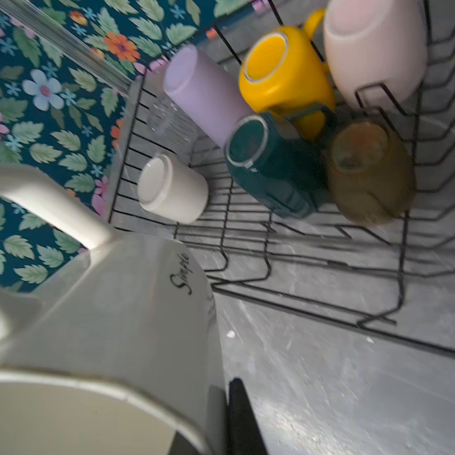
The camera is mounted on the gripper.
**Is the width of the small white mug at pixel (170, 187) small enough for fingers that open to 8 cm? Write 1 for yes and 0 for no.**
0

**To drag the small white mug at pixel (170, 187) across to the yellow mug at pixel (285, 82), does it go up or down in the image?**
up

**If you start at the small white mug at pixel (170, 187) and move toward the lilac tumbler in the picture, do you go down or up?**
up

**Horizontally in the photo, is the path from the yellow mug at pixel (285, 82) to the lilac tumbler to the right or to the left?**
left

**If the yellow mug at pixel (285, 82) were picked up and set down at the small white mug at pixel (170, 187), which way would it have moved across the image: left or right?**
left

